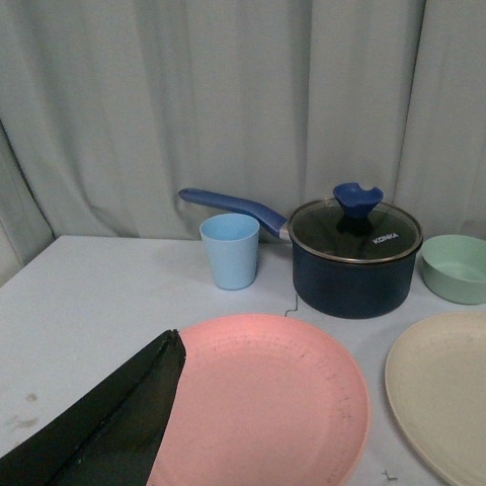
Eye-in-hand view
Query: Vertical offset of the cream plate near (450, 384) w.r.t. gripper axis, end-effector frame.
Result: Down 25.2 centimeters
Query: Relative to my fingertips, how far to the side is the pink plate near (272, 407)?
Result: Left 3.7 centimeters
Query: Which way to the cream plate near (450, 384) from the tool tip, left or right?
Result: Right
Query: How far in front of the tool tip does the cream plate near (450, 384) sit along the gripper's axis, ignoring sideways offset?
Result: 20.6 centimeters
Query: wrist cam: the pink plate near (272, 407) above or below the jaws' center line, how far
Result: Down 25.4 centimeters
